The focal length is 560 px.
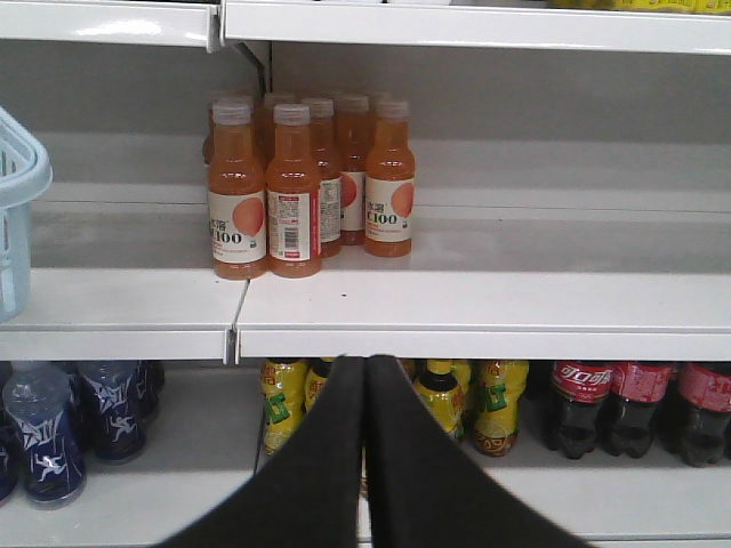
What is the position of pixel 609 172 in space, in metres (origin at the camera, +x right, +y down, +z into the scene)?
(0.383, -0.131, 0.889)

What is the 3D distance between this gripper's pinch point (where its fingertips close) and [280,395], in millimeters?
657

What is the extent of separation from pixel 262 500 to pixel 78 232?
81.3cm

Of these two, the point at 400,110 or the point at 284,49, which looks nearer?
the point at 400,110

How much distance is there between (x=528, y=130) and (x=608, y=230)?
19.5 centimetres

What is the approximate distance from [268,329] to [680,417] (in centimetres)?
62.4

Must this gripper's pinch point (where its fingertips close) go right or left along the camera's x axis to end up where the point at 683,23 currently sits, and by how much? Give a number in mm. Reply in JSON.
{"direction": "right", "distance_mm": 261}

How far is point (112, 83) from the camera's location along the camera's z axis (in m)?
0.81

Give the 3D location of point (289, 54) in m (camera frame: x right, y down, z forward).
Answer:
(-0.106, -0.288, 0.805)

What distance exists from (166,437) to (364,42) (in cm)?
65.9

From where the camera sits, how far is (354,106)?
2.366 ft

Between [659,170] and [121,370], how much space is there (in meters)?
0.85

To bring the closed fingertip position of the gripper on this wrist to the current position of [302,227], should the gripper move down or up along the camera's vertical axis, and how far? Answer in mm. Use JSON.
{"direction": "up", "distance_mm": 64}

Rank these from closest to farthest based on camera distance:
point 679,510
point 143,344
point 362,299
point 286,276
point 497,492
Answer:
point 497,492, point 143,344, point 362,299, point 286,276, point 679,510

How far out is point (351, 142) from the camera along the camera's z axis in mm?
731

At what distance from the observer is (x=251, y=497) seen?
0.224 feet

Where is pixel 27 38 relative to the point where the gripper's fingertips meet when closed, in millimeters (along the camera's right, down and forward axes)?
(-264, -202, 326)

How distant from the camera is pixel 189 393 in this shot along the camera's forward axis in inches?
37.15

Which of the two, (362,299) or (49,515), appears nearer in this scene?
(362,299)

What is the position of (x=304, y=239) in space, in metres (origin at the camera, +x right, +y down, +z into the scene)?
(-0.070, -0.021, 0.661)

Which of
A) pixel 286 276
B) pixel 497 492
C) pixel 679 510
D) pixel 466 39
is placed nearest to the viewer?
pixel 497 492

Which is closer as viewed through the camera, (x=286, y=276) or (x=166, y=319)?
(x=166, y=319)

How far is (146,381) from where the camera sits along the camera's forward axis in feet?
2.77

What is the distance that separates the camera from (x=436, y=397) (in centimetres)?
69.7

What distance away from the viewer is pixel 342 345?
58.0cm

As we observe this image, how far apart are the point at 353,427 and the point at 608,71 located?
2.869ft

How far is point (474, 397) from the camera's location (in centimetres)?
82.2
